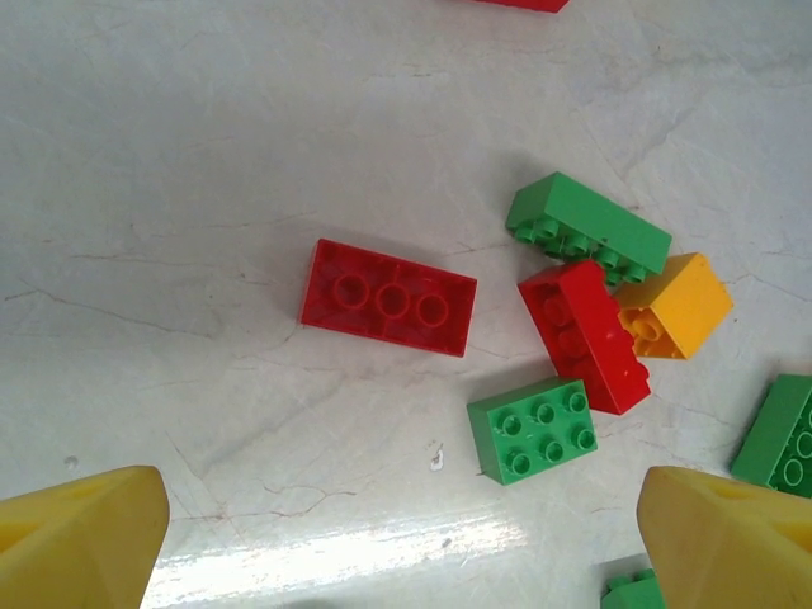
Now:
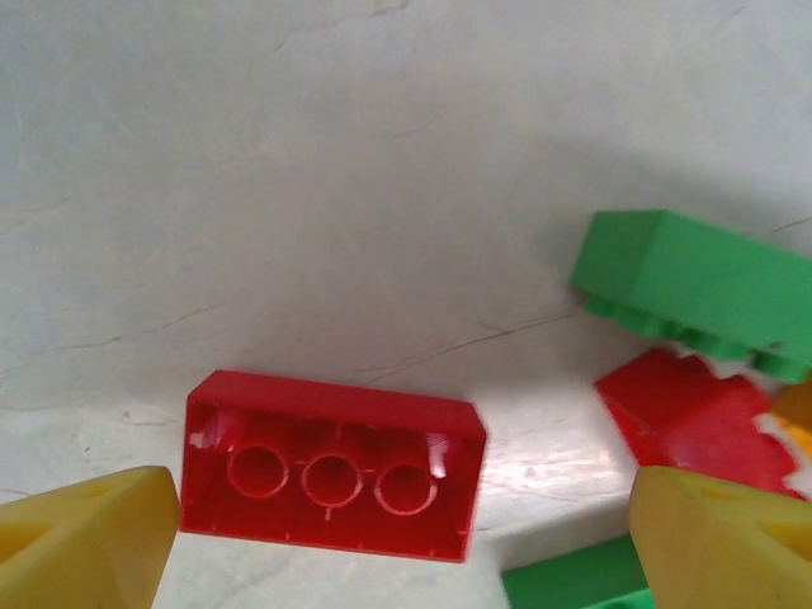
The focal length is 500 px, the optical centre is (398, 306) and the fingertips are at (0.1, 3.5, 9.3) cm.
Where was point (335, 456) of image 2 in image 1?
[395, 286]
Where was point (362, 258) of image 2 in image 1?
[399, 197]
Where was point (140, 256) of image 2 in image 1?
[270, 176]
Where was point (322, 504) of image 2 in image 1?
[386, 315]
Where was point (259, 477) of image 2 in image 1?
[349, 297]
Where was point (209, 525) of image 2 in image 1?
[319, 322]
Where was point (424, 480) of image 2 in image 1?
[443, 306]
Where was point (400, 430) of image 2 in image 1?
[430, 276]
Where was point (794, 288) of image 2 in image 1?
[611, 214]
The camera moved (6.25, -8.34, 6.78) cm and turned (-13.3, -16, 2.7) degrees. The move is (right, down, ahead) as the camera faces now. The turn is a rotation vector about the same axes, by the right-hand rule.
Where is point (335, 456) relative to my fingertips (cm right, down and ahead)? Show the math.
Match in image 1: (395, 286)
Lens distortion: small
Corrected for the turn = (395, 286) rotated by (13.3, 16, -2.7) degrees = (537, 159)
Parallax in y = 159 - 456 = -297 px
Pixels from centre = 159 - 306 = -147 px
Depth = (focal length * move down - pixels from centre * move ahead) / parallax = (500 * (-8.34) - (-147) * 6.78) / (-297) = (-4170 - (-996.66)) / (-297) = -3173.34 / (-297) = 10.7 cm
Right of the camera = (x - centre x) * depth / focal length = (335 - 398) * 10.7 / 500 = -1.3 cm
Down from the camera = (y - centre y) * depth / focal length = (456 - 306) * 10.7 / 500 = 3.2 cm
Offset = (right, down, depth) - fingertips = (-1.3, 3.2, 10.7) - (0.1, 3.5, 9.3) = (-1.4, -0.3, 1.4) cm
If I closed now, would that point be between the fingertips? maybe
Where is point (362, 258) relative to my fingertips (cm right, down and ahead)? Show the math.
Match in image 1: (399, 197)
Lens distortion: small
Corrected for the turn = (399, 197) rotated by (13.3, 16, -2.7) degrees = (540, 55)
Parallax in y = 55 - 258 = -203 px
Pixels from centre = 55 - 306 = -251 px
Depth = (focal length * move down - pixels from centre * move ahead) / parallax = (500 * (-8.34) - (-251) * 6.78) / (-203) = (-4170 - (-1701.78)) / (-203) = -2468.22 / (-203) = 12.2 cm
Right of the camera = (x - centre x) * depth / focal length = (362 - 398) * 12.2 / 500 = -0.9 cm
Down from the camera = (y - centre y) * depth / focal length = (258 - 306) * 12.2 / 500 = -1.2 cm
Offset = (right, down, depth) - fingertips = (-0.9, -1.2, 12.2) - (0.1, 3.5, 9.3) = (-1.0, -4.7, 2.9) cm
If I closed now, would that point be between the fingertips? no
